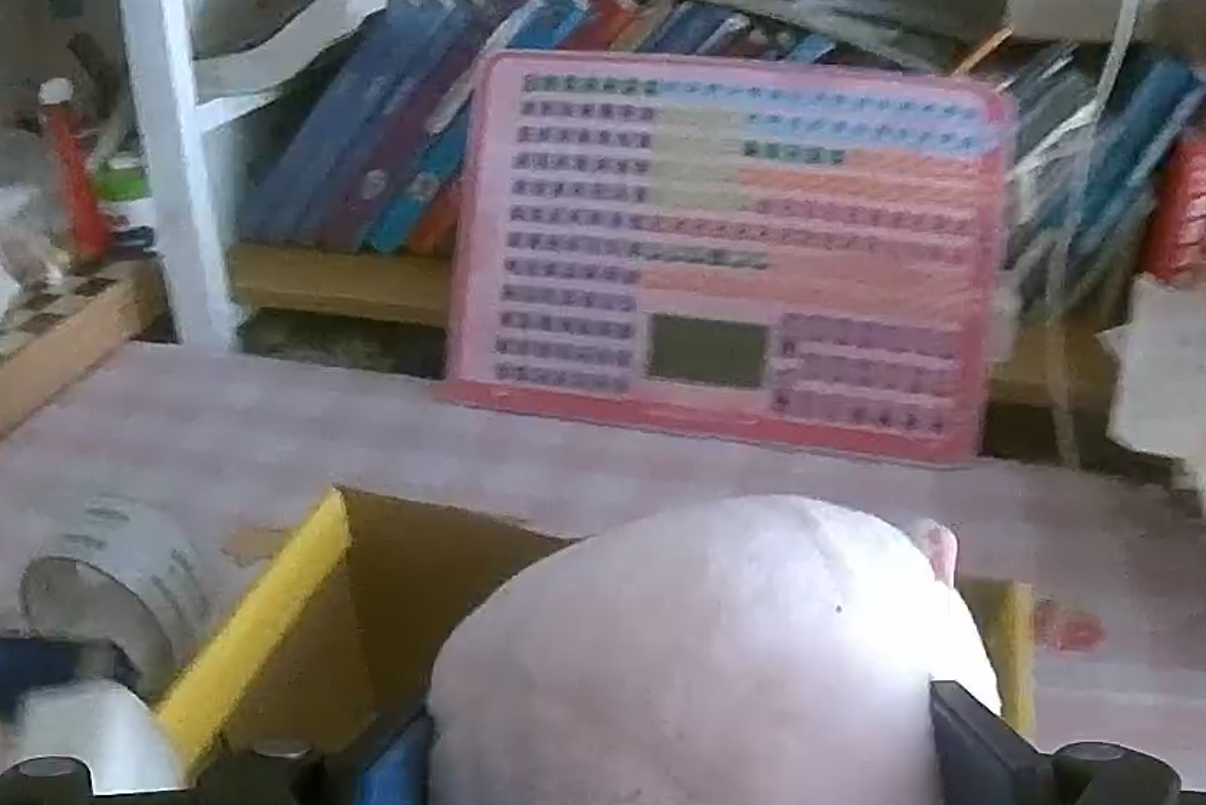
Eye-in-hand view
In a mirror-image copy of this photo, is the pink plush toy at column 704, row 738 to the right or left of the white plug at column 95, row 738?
left

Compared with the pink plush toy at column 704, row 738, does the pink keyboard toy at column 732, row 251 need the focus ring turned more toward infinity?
yes

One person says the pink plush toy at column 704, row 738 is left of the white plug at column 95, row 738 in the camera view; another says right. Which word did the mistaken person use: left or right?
left

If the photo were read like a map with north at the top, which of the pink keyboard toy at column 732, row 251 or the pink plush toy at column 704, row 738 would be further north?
the pink keyboard toy

